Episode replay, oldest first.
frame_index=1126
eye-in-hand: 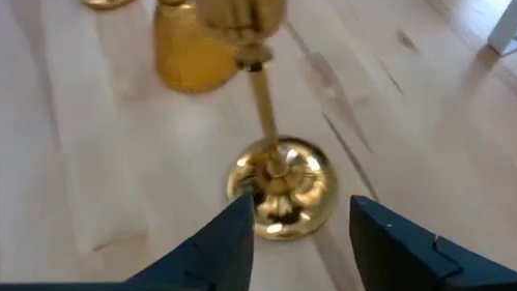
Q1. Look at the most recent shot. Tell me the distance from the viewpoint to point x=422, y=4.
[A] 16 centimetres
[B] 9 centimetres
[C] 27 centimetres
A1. [C] 27 centimetres

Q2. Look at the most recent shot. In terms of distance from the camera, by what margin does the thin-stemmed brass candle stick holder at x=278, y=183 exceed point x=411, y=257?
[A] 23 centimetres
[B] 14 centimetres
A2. [B] 14 centimetres

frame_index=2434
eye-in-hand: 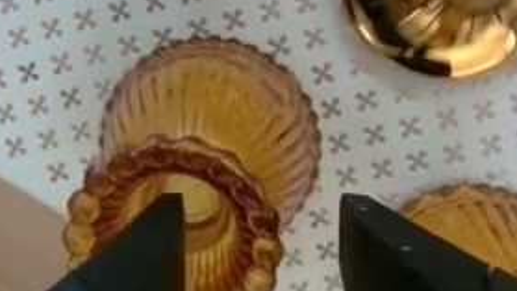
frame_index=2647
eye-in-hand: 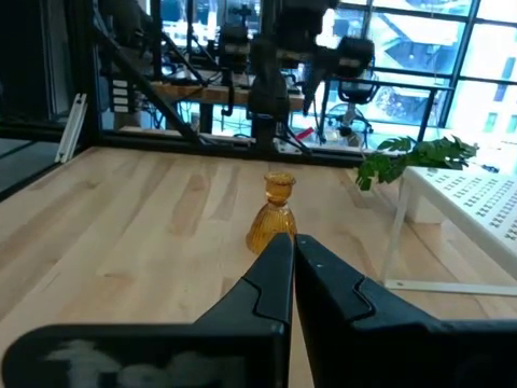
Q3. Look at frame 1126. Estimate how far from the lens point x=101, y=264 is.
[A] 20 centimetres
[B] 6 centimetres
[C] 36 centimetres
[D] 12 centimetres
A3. [A] 20 centimetres

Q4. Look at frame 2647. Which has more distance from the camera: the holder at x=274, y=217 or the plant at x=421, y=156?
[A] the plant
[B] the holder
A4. [A] the plant

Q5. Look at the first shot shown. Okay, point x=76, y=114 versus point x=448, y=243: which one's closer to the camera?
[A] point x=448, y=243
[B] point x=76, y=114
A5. [A] point x=448, y=243

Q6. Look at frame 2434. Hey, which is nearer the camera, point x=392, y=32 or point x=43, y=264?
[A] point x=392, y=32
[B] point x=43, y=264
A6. [A] point x=392, y=32

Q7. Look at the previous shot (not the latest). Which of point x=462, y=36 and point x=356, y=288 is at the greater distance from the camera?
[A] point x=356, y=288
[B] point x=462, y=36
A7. [B] point x=462, y=36

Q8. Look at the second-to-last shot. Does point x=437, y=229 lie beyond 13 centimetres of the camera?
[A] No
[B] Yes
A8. [B] Yes

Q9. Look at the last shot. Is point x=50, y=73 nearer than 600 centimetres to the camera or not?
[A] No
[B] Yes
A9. [B] Yes

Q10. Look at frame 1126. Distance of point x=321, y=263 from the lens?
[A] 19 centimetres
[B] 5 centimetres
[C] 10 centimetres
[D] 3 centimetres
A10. [A] 19 centimetres

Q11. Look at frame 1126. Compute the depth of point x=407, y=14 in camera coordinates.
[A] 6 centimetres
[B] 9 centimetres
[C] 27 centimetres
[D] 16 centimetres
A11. [C] 27 centimetres

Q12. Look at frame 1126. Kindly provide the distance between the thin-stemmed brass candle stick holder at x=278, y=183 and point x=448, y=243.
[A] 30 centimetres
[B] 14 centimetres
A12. [B] 14 centimetres

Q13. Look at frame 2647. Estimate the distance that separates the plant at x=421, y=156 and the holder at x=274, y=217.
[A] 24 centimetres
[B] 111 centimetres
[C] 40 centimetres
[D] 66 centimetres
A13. [A] 24 centimetres

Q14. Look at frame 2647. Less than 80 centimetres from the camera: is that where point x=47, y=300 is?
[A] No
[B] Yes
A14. [B] Yes

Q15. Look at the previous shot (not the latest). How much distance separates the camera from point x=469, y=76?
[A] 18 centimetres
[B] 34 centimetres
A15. [A] 18 centimetres

